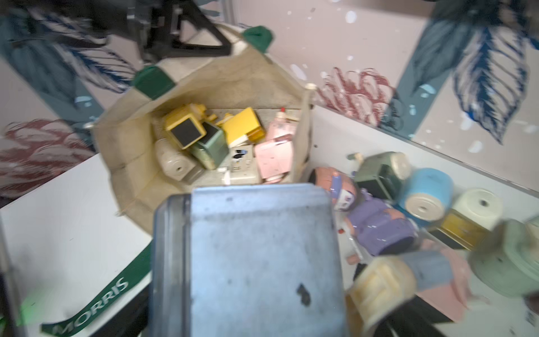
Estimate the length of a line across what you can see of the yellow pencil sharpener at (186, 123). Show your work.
Actual size ≈ 6.6 cm
Endpoints: (180, 107), (194, 142)
Size in pixels = √((194 - 180)² + (142 - 107)²) = 38 px
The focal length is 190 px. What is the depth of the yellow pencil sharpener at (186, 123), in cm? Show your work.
Distance from the camera = focal length · actual size / size in pixels = 190 · 6.6 / 38 = 33.0 cm
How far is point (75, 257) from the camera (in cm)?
32.9
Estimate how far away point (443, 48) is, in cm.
37.5
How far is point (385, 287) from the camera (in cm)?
6.2
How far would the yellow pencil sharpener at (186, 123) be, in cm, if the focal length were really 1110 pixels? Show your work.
Distance from the camera = focal length · actual size / size in pixels = 1110 · 6.6 / 38 = 192.8 cm
